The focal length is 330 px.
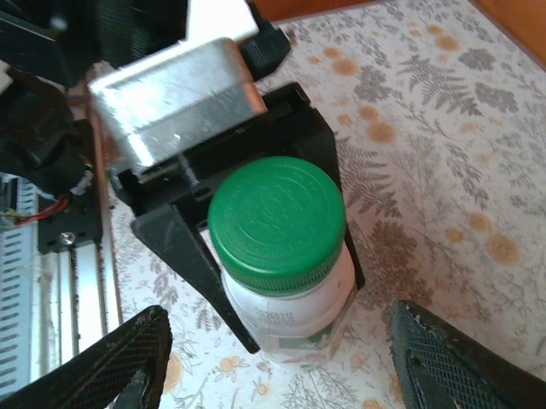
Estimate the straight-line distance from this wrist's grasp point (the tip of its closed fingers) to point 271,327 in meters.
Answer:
0.024

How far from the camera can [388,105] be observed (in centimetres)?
50.6

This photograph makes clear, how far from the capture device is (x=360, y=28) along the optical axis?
23.59 inches

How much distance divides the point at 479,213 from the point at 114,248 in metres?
0.452

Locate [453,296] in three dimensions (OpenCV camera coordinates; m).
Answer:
(0.198, 0.098, 0.365)

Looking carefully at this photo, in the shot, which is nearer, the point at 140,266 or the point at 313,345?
the point at 313,345

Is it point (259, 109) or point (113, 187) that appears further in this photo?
point (113, 187)

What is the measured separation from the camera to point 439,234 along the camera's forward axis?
40.1 centimetres

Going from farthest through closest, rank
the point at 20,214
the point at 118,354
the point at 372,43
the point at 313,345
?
the point at 372,43, the point at 20,214, the point at 313,345, the point at 118,354

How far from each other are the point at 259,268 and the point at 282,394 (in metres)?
0.289

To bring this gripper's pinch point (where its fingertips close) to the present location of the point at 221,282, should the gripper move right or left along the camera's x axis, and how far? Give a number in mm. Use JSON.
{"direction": "left", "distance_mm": 25}

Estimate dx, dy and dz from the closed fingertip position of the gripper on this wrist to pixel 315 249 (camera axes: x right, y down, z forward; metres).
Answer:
(0.008, -0.022, -0.012)

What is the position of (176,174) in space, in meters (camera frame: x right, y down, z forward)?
(-0.045, -0.015, 0.153)

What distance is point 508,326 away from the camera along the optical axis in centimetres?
34.9

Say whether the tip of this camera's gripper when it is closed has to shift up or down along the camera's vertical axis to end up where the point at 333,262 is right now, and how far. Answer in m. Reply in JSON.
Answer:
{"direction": "up", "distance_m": 0.017}

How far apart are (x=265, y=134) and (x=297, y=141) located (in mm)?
15

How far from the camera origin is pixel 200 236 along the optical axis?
0.483 ft

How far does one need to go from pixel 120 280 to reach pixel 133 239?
0.051 m

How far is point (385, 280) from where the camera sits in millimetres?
374

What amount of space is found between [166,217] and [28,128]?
26.9 centimetres

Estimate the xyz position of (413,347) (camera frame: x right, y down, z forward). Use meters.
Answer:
(0.034, 0.034, 0.080)

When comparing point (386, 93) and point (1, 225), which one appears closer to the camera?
point (1, 225)

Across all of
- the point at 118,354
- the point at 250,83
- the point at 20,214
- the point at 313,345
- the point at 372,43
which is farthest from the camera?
the point at 372,43

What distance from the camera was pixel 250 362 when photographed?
1.094ft

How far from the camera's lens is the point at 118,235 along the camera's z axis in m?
0.402

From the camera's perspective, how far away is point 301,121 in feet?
0.507
